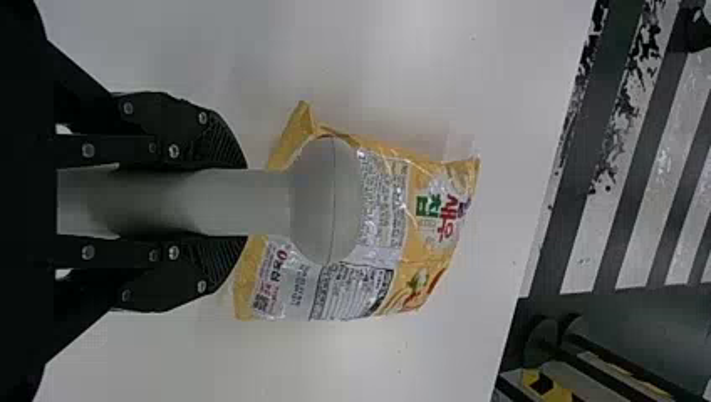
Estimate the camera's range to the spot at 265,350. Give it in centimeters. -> approximately 34.7 centimeters
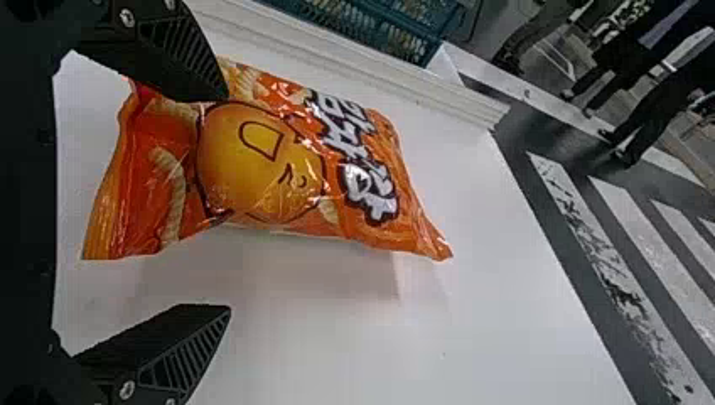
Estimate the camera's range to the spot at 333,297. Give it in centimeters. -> approximately 25.7 centimeters
